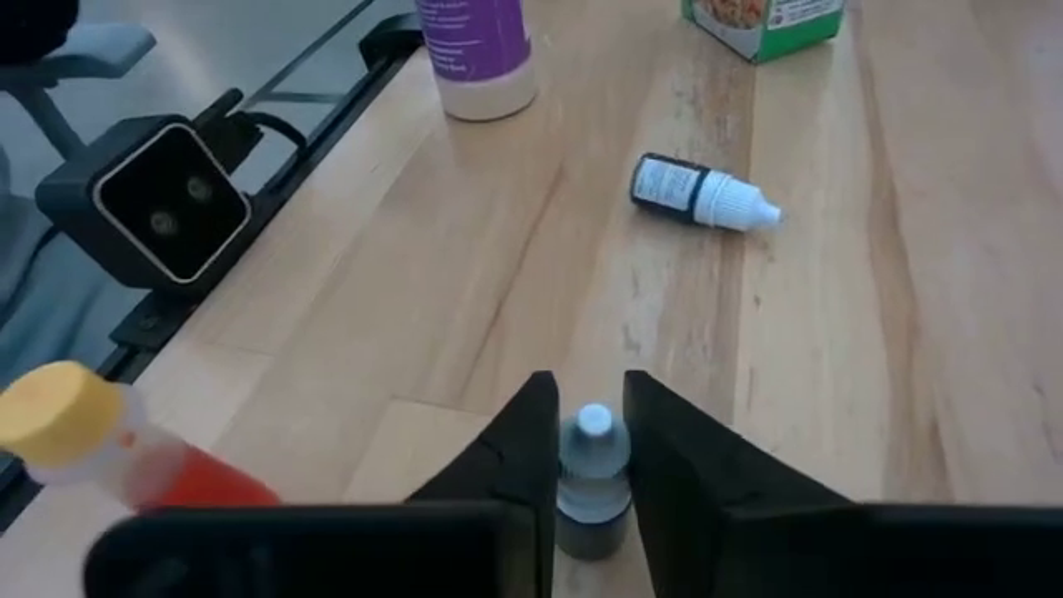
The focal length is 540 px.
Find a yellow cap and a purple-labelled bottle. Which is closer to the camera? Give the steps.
Yellow cap: at (60, 412), depth ≈ 8.9 cm
Purple-labelled bottle: at (474, 49), depth ≈ 22.2 cm
Comparison: 8.9 < 22.2
Closer: yellow cap
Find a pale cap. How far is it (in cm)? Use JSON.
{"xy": [592, 429], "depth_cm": 9.3}
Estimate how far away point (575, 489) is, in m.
0.098
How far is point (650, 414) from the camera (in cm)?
8.5
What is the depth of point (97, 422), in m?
0.095
